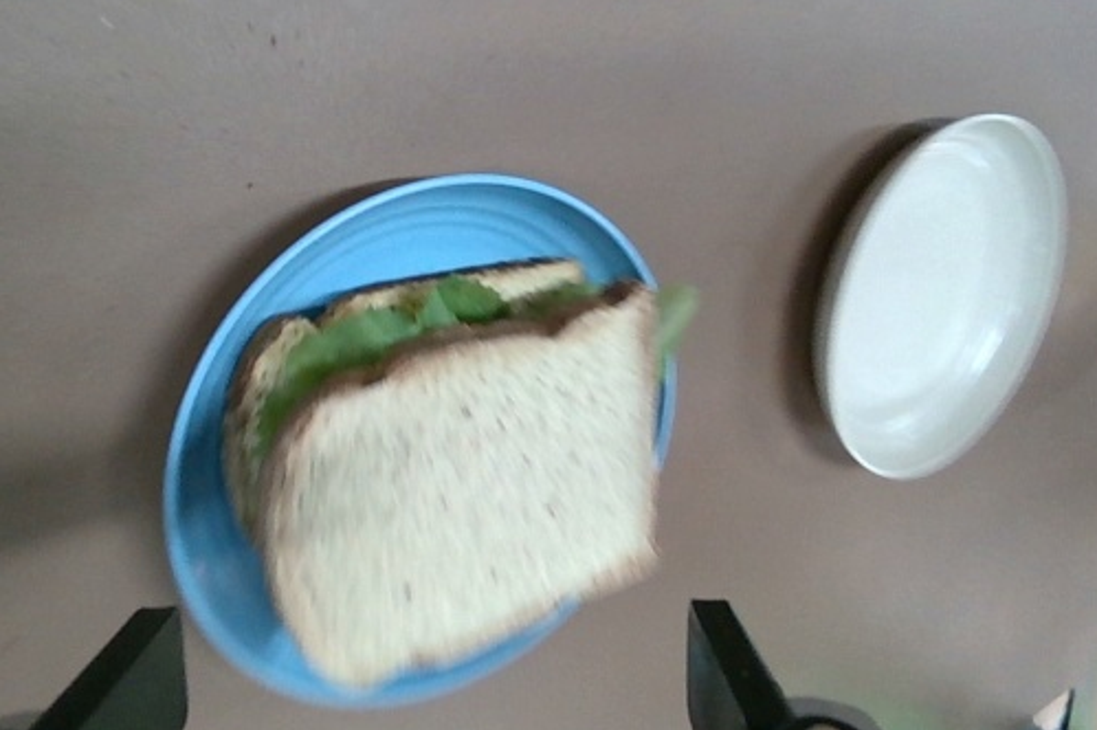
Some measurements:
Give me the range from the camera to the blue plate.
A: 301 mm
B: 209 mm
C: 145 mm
A
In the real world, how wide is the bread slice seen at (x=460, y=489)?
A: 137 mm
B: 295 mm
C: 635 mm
A
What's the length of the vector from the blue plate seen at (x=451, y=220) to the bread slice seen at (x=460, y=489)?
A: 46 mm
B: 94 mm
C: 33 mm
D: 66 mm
B
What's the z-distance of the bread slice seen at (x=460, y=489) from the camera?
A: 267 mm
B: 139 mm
A
